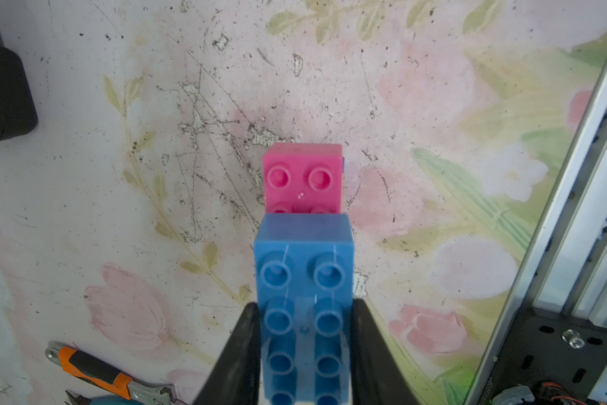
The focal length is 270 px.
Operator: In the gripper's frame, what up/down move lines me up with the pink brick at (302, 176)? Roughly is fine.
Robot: up: 4cm
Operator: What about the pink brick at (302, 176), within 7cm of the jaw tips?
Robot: yes
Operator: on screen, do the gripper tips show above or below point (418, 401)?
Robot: above
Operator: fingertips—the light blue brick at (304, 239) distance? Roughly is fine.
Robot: ~3cm
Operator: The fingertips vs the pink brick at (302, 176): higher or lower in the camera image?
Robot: lower
